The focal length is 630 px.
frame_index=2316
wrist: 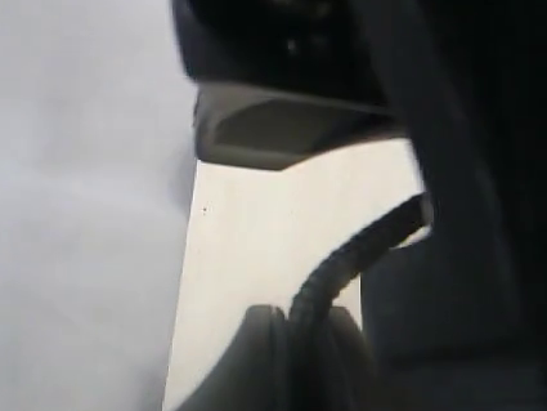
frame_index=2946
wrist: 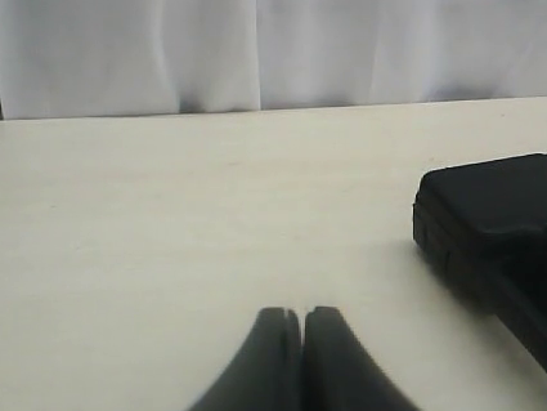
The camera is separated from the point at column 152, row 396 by 350 millimetres.
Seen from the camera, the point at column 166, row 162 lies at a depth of 586 millimetres.
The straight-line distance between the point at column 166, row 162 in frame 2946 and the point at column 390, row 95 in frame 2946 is 270 millimetres.
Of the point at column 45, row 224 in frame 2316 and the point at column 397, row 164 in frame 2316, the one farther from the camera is the point at column 45, row 224 in frame 2316.
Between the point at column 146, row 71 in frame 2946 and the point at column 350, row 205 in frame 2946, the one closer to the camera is the point at column 350, row 205 in frame 2946.
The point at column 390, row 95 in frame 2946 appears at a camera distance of 703 millimetres.
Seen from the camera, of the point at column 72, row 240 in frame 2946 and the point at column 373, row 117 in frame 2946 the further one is the point at column 373, row 117 in frame 2946.
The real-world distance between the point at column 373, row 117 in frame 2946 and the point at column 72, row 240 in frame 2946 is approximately 341 millimetres.
